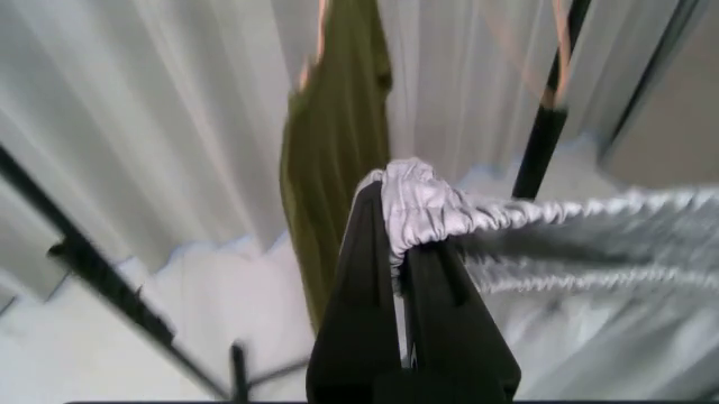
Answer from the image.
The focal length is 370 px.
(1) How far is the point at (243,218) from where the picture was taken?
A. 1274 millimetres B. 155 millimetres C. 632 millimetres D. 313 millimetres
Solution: A
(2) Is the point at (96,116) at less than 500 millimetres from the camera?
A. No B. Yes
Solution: A
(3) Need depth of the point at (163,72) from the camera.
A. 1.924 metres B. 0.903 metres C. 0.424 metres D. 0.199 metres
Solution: B
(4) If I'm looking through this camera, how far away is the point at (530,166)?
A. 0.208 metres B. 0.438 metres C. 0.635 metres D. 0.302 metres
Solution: C
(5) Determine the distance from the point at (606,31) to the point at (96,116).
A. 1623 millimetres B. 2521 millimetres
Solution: A
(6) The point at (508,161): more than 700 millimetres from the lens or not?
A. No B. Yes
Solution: B
